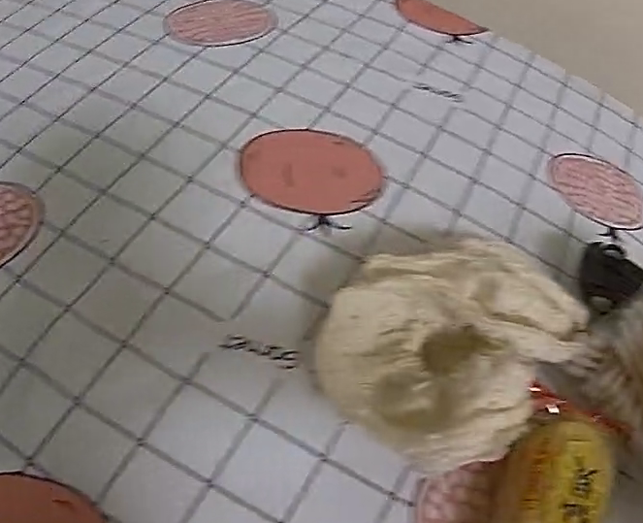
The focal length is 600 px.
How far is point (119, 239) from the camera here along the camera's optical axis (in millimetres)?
252

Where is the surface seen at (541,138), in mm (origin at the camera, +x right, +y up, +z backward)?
(139, 81, -355)

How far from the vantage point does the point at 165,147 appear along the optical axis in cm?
29.0

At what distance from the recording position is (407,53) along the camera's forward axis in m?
0.38

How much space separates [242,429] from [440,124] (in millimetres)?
217

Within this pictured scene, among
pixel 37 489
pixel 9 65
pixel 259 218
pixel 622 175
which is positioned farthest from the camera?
pixel 622 175

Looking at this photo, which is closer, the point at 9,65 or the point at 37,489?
the point at 37,489

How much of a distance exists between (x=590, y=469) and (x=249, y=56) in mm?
289

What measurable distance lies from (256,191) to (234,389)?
0.10 metres

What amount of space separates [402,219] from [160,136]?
12.9 cm

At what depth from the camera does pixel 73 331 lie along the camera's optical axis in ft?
0.72

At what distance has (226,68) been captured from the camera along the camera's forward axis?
33.9 cm

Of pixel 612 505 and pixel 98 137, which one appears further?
pixel 98 137

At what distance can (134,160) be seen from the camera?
28.2 centimetres

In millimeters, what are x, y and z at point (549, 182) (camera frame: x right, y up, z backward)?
(133, 49, -330)

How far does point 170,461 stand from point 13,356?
77mm

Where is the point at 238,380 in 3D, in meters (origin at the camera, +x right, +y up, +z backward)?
(-0.032, -0.045, -0.221)

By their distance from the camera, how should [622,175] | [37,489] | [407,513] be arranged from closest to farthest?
[37,489], [407,513], [622,175]

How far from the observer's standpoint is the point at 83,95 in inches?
12.11

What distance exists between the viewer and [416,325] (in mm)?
212

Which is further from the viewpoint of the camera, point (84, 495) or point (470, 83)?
point (470, 83)

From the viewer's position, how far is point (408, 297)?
21.5 centimetres

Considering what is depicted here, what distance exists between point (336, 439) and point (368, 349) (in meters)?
0.04
